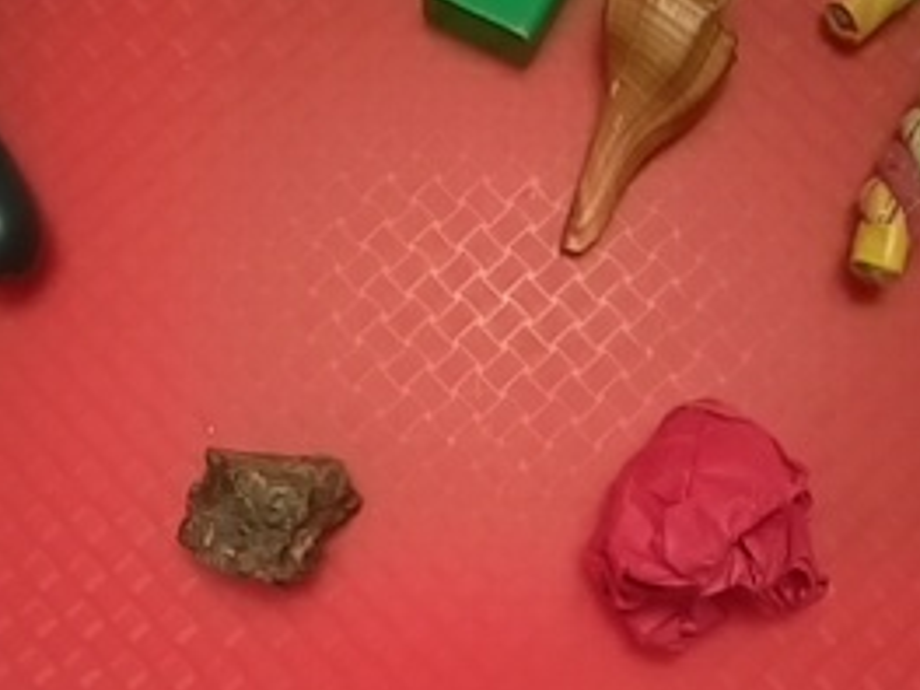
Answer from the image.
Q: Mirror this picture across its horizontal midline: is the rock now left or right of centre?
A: left
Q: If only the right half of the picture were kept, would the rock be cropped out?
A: yes
